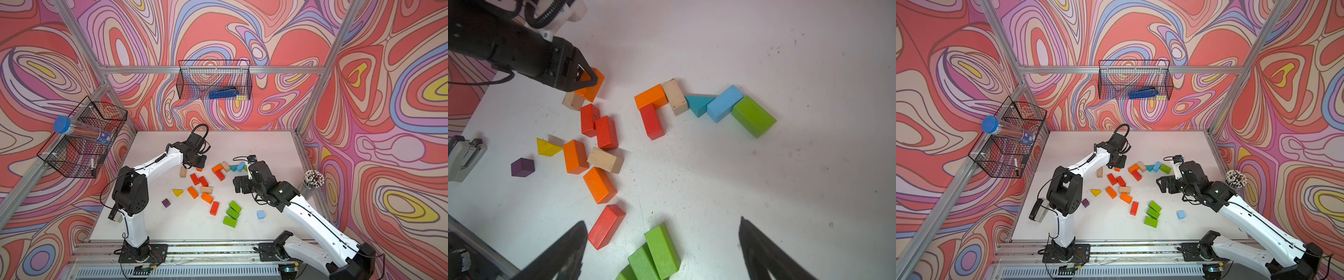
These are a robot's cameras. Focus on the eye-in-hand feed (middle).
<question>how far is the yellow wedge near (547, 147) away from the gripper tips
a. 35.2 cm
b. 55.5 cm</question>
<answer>a</answer>
